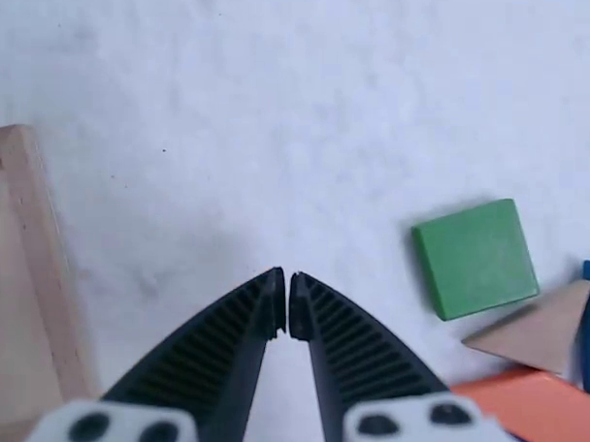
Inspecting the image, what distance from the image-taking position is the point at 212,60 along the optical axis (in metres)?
0.173

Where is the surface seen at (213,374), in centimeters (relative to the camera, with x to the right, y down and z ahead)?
(-1.7, 3.1, 9.1)

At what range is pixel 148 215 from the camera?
0.177 m

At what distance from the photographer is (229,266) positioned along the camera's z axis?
6.95 inches

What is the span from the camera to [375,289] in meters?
0.175

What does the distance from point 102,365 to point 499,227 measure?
0.163 m

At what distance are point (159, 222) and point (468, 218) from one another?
0.119 m

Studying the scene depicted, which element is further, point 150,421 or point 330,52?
point 330,52

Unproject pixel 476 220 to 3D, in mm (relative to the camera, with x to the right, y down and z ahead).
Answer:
(67, 0, 164)

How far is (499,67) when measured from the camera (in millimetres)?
168

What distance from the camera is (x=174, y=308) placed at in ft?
0.585

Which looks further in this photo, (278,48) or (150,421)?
(278,48)

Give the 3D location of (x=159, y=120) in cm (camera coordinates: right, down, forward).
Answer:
(-5.4, -4.0, 17.5)

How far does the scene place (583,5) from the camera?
16.5 centimetres

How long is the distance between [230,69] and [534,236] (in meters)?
0.134

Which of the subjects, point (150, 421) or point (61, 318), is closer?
point (150, 421)

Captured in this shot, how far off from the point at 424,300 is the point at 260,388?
0.074 m

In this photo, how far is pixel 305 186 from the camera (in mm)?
174

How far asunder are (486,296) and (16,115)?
0.647 feet

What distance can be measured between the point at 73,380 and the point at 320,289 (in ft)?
0.396

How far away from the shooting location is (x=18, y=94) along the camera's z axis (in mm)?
177
